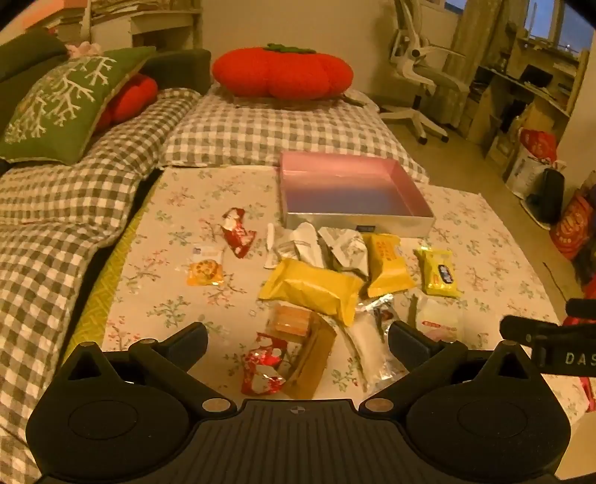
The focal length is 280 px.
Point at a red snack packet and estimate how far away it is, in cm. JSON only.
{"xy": [237, 236], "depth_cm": 37.9}
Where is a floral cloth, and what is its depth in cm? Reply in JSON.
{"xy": [154, 305], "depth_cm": 31.7}
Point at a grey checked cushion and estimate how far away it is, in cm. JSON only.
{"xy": [224, 130], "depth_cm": 51.6}
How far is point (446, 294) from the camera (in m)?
0.364
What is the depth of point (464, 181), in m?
1.393
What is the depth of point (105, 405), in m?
0.050
